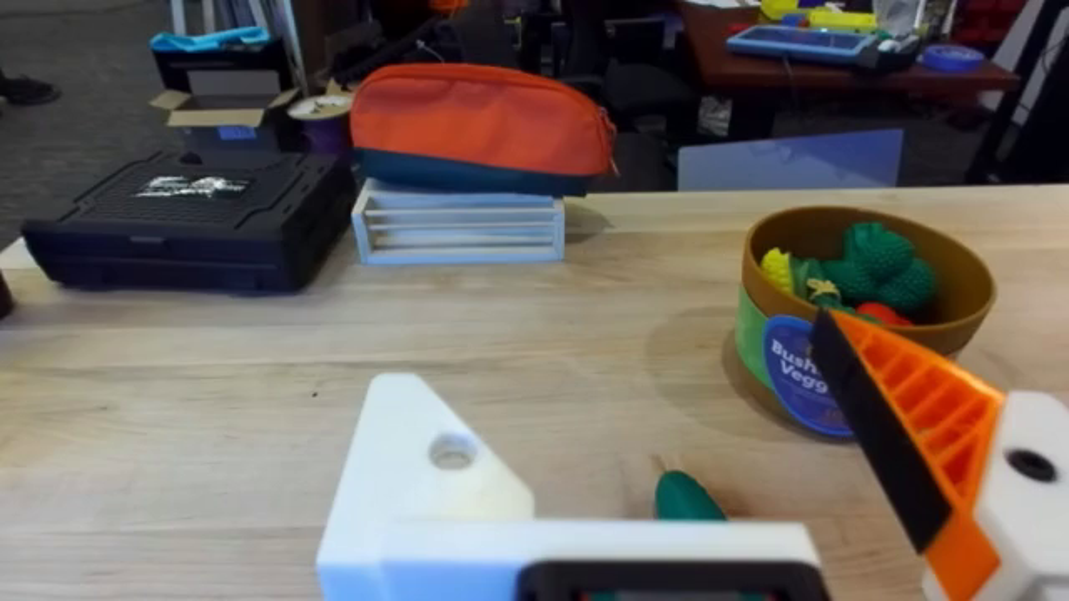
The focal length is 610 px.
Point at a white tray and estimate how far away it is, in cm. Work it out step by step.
Pixel: (460, 221)
Endpoints: (352, 219), (563, 237)
Span in the image = sqrt((563 - 352)^2 + (237 - 219)^2) = 212 px
Physical span ≈ 18.2 cm
Depth = focal length * physical span / span in the image = 610 * 18.2 / 212 = 52.4 cm
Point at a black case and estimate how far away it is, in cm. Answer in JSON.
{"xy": [186, 219], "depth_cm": 47.9}
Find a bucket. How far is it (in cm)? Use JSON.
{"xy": [785, 358], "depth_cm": 35.6}
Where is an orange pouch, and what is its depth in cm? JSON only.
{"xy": [476, 121], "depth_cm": 51.5}
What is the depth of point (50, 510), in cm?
34.4
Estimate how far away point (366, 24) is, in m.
2.427
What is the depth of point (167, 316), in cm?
48.9
